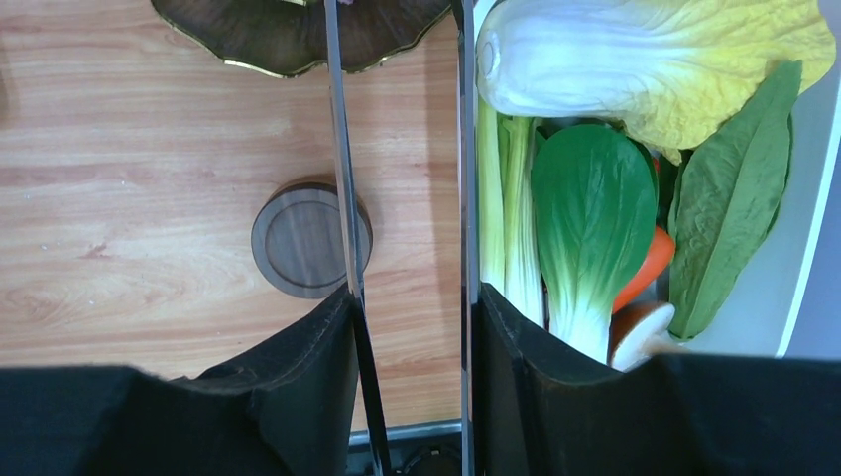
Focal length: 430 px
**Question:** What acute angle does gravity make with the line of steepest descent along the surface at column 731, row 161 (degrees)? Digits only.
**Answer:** 38

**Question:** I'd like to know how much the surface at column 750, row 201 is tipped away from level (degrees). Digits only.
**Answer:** 22

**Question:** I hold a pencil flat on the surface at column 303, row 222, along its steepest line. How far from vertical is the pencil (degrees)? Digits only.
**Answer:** 89

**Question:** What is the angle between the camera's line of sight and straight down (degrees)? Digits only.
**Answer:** 19

